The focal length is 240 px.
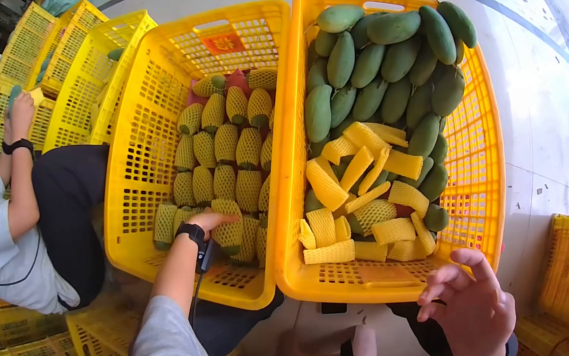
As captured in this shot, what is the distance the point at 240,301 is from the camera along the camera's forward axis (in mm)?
350

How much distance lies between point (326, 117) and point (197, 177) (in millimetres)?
399

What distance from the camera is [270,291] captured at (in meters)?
0.34

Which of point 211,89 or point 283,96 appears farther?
point 211,89

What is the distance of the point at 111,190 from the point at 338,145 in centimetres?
52.4

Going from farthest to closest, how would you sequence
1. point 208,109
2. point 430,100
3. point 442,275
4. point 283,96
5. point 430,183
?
1. point 208,109
2. point 430,183
3. point 430,100
4. point 283,96
5. point 442,275

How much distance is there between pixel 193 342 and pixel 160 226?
1.327ft

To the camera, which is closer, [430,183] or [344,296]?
[344,296]

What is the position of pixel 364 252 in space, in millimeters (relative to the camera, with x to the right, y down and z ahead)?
(189, 175, 522)

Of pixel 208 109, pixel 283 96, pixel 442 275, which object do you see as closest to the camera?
pixel 442 275

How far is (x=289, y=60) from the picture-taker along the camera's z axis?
0.38 metres

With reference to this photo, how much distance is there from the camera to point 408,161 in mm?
474

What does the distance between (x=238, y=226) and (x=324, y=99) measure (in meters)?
0.33

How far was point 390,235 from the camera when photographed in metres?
0.47

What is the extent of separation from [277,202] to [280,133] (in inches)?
4.20

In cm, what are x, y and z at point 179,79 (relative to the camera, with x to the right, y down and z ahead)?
(-33.2, -31.1, 66.1)

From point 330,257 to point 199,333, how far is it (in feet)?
1.00

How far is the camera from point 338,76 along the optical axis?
46.9cm

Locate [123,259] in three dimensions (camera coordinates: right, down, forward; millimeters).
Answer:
(-362, 187, 425)

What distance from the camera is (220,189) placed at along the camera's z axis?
2.085 feet

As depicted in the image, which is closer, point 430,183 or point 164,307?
point 164,307

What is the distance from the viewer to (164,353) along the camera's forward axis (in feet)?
0.57

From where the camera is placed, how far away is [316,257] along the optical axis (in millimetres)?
473
